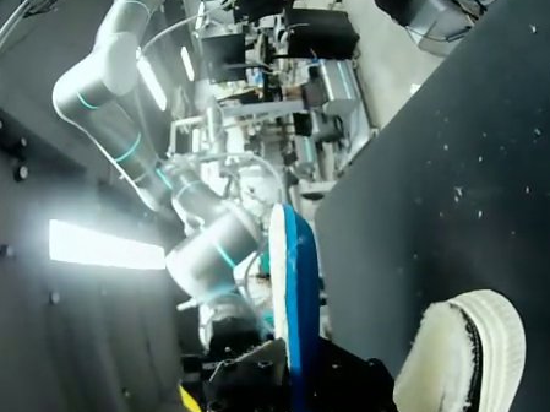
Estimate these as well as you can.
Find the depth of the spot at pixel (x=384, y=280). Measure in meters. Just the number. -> 0.313
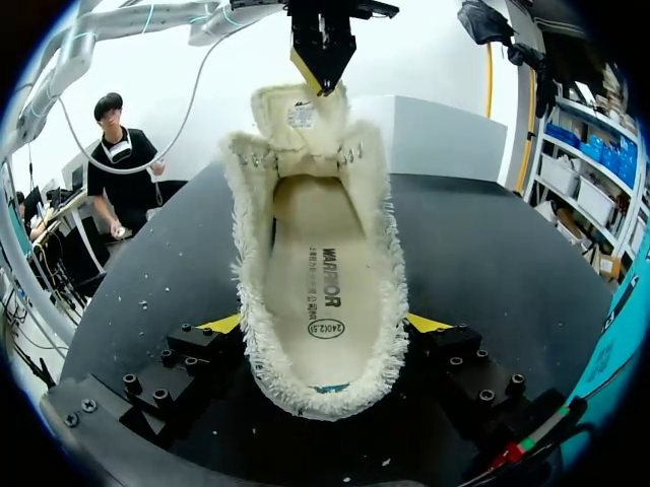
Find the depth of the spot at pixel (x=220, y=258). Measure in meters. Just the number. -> 0.172
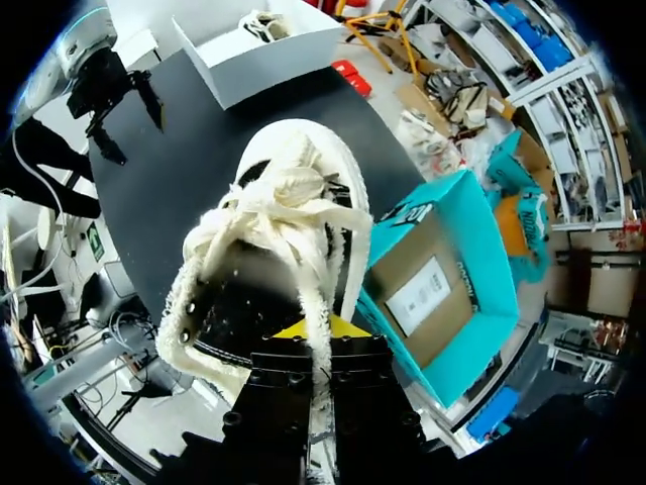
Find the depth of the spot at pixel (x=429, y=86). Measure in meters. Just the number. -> 1.181
